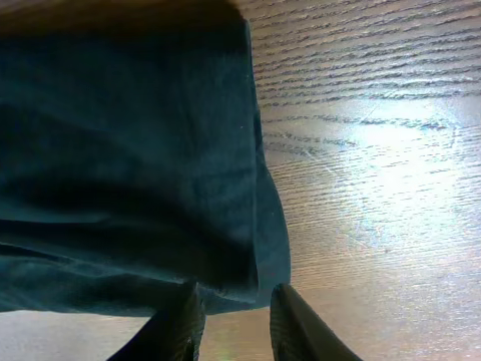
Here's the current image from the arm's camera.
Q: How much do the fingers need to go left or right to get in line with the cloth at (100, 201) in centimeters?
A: left: 5.9 centimetres
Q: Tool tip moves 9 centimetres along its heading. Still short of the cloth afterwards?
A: no
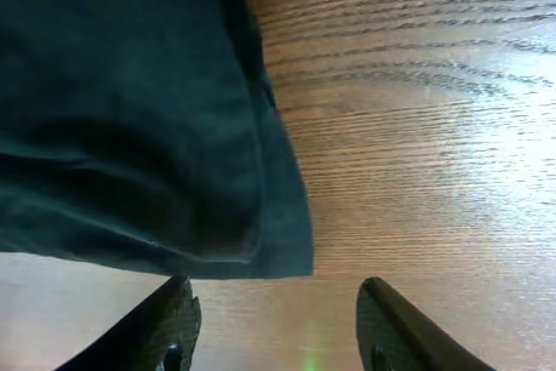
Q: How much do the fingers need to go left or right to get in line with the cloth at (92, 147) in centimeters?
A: left: 7.2 centimetres
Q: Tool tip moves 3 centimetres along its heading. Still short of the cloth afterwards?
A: yes
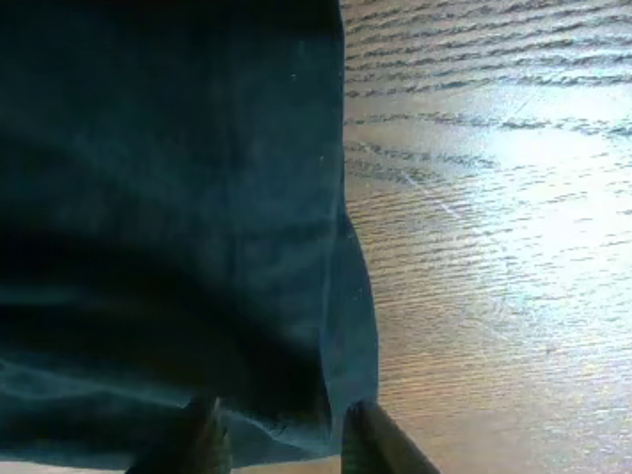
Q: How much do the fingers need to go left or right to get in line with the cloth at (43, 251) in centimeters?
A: left: 6.2 centimetres
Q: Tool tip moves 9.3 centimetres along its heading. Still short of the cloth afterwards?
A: no
